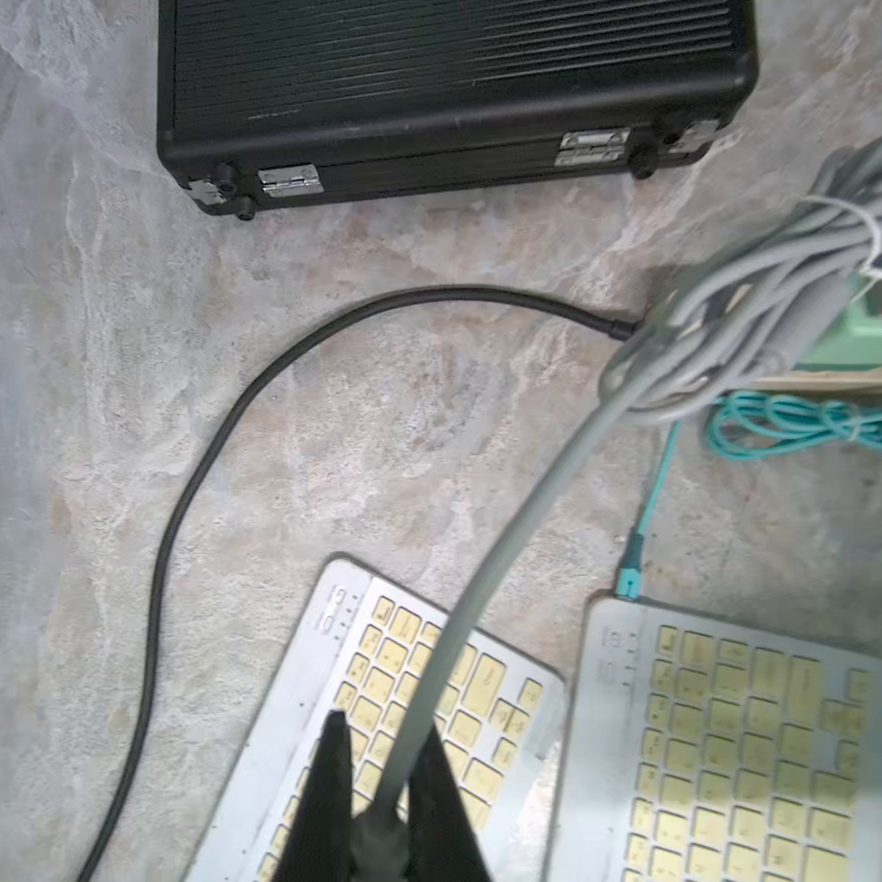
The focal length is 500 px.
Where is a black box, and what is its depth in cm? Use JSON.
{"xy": [318, 99], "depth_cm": 25.4}
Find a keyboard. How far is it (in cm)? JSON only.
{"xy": [730, 761], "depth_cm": 25.2}
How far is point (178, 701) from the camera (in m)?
0.305
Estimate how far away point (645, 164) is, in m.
0.265
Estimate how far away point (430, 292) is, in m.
0.296
